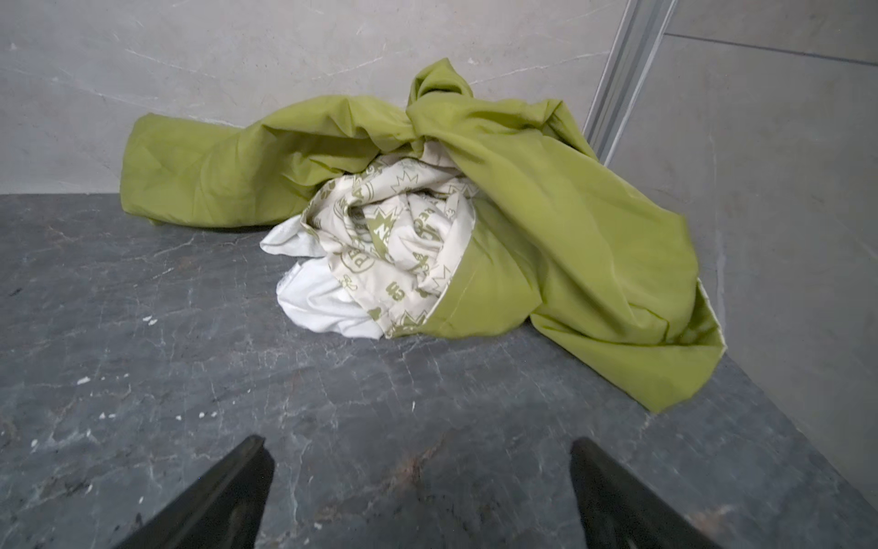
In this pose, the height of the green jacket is 14.1cm.
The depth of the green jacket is 19.1cm.
